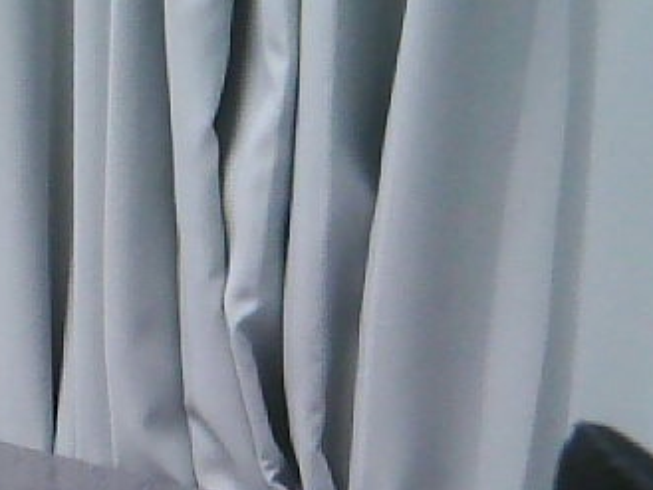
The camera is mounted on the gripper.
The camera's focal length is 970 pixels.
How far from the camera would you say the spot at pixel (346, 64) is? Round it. 23 inches
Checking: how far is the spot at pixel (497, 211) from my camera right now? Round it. 24 inches
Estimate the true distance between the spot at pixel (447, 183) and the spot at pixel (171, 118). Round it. 7 inches
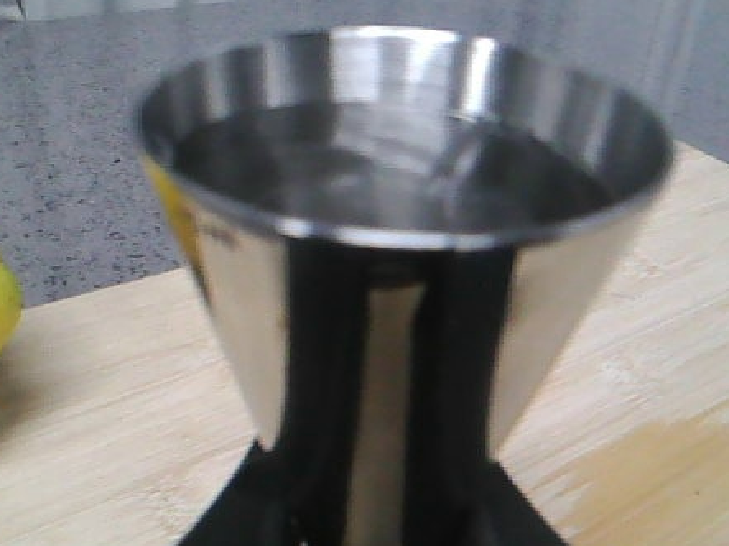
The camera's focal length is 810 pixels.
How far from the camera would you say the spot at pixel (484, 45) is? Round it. 4 inches
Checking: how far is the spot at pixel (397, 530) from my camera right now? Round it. 3 inches
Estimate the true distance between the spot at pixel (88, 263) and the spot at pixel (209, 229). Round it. 10 inches
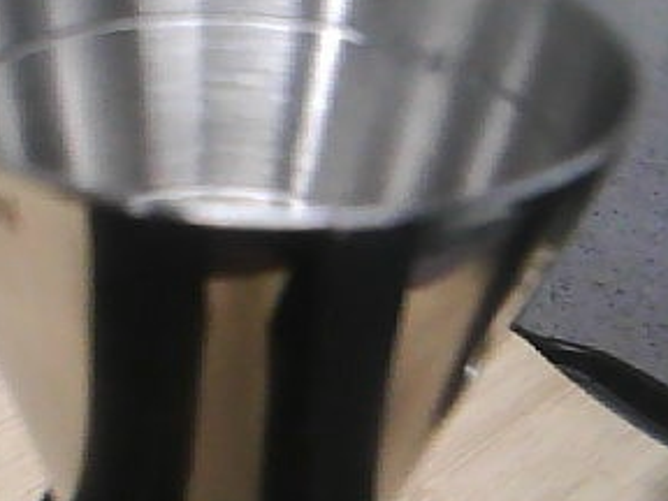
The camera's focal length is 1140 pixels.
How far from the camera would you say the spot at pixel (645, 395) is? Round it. 12 inches
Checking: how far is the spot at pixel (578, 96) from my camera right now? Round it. 4 inches
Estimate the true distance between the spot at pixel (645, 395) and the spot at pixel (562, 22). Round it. 9 inches
